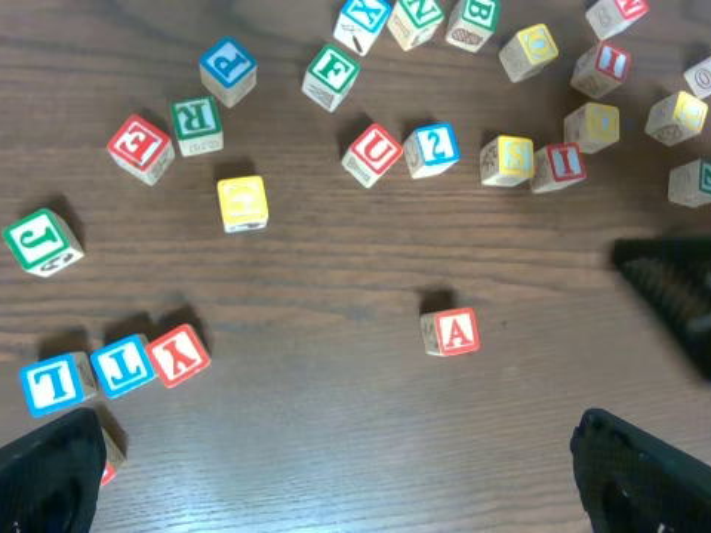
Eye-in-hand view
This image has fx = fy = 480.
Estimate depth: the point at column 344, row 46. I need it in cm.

Looks like 38.6 cm.

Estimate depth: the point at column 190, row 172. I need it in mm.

343 mm, roughly.

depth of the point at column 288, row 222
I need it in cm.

Somewhere near 35.6 cm.

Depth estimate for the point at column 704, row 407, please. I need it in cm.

Somewhere near 42.3 cm.

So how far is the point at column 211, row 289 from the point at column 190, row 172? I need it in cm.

Around 8.6 cm, point to point.

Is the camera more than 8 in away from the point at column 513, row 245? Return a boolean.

true

